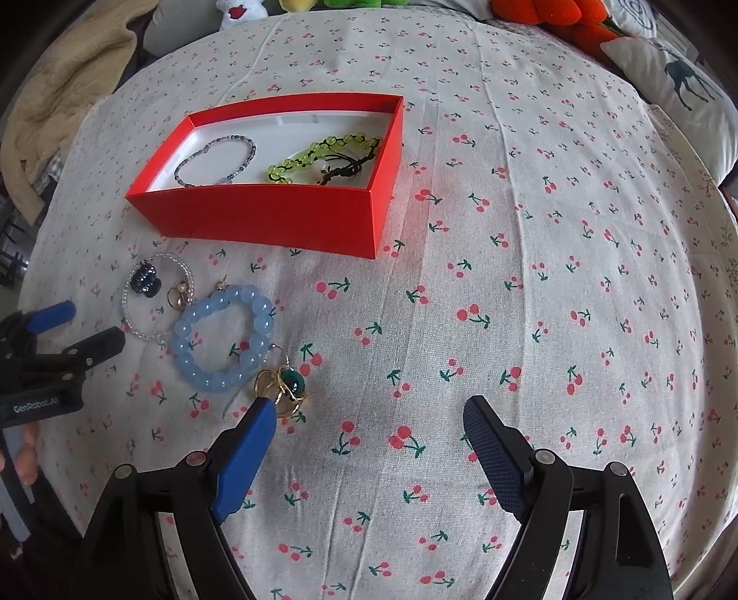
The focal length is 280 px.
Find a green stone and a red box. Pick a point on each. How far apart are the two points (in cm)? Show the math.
Green stone: pixel (293, 380), depth ≈ 14.0 cm
Red box: pixel (336, 219), depth ≈ 13.1 cm
Difference in the image plane ≈ 8.2 cm
Depth difference = 14.0 - 13.1 = 0.9 cm
Straight-line distance = √(difference in the image plane² + depth difference²) = √(8.2² + 0.9²) = 8.2 cm
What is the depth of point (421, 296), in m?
0.15
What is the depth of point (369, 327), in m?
0.15
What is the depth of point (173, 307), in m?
0.16
